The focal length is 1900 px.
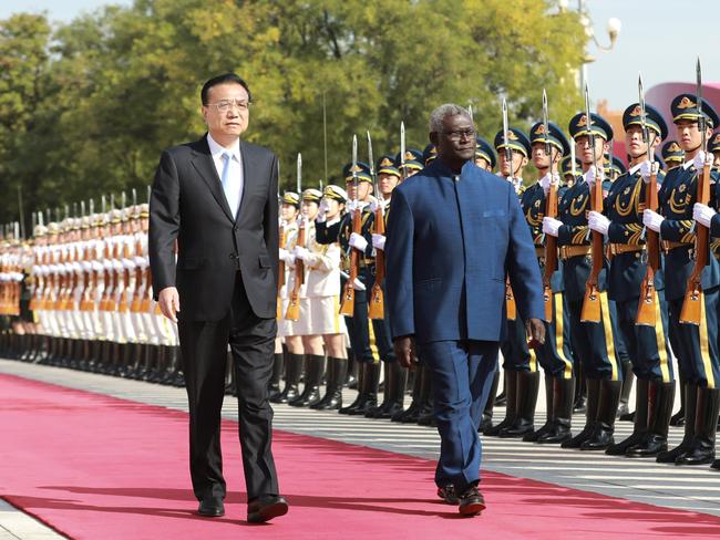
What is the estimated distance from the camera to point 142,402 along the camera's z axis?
58.1 ft

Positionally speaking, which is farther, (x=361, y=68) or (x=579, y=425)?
(x=361, y=68)

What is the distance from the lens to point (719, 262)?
10.6 m

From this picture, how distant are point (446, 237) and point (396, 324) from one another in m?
0.44

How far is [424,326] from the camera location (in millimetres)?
8305

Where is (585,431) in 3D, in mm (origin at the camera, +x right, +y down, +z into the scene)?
(1405, 1004, 11859)

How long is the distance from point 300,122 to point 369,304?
1005 inches

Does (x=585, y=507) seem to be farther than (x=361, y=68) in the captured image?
No

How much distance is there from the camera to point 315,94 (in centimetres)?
3941

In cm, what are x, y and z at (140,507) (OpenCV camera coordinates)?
(-99, 107, 856)

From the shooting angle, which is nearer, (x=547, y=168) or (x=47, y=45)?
(x=547, y=168)

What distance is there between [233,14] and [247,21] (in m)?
0.41

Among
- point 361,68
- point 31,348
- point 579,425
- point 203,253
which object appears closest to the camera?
point 203,253

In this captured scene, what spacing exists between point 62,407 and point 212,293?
28.7ft

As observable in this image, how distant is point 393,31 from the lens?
129 ft

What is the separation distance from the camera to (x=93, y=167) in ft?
163

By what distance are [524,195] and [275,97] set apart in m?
27.0

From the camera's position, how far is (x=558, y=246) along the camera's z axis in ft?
40.9

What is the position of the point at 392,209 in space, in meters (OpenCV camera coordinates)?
(0.14, -0.27, 8.40)

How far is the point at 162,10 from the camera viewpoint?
4847 centimetres

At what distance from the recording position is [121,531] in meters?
7.70

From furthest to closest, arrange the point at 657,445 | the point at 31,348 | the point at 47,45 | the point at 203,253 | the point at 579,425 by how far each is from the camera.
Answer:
1. the point at 47,45
2. the point at 31,348
3. the point at 579,425
4. the point at 657,445
5. the point at 203,253

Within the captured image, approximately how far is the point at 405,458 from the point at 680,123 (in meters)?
2.47
